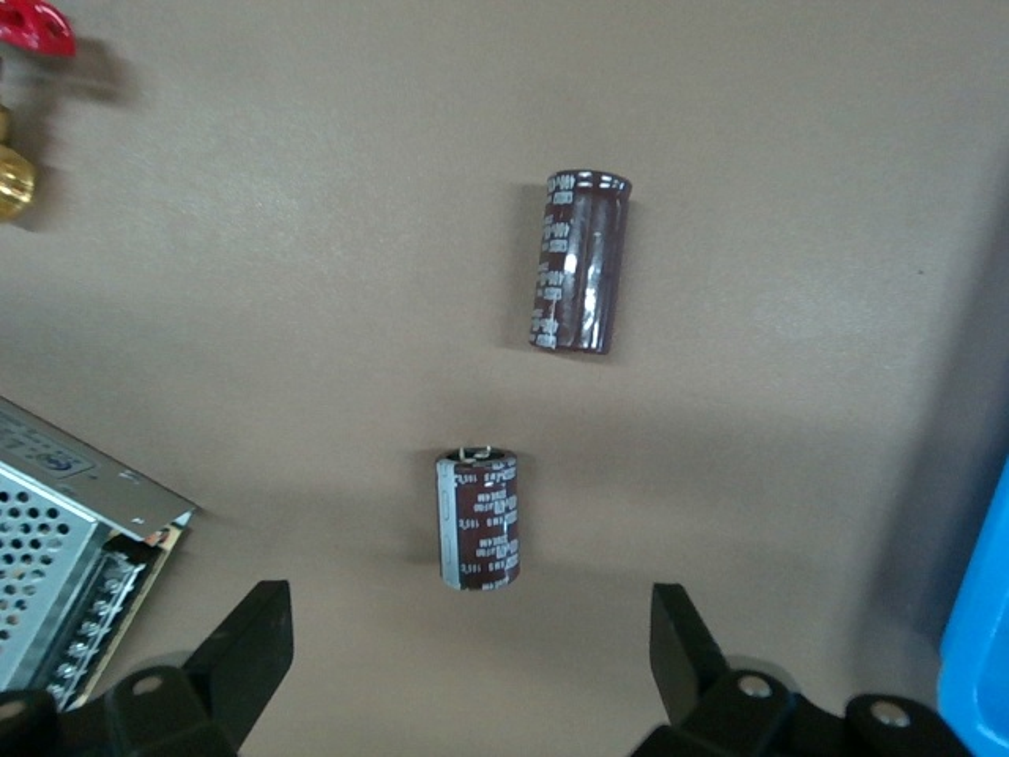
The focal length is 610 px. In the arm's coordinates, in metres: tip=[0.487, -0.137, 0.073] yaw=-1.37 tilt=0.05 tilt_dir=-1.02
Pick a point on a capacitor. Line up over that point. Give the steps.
Capacitor: pixel (478, 519)
Where the gripper would land: (473, 551)
Offset right in the image ≈ 0.002 m
Offset up in the image ≈ 0.011 m
Image right, in the arm's axes = (cos(yaw), sin(yaw)) = (cos(-1.37), sin(-1.37)) = (0.199, -0.980)
Image up, in the arm's axes = (-sin(yaw), cos(yaw)) = (0.980, 0.199)
Move = offset right × image right + offset up × image up = 0.002 × (0.199, -0.980) + 0.011 × (0.980, 0.199) = (0.011, 0.000) m
Goal = tip + move = (0.487, -0.137) + (0.011, 0.000) = (0.498, -0.137) m
Length of the move = √(0.011² + 0.000²) = 0.011 m
Lined up before the move (within 0.02 m)? 0.011 < 0.02, so yes
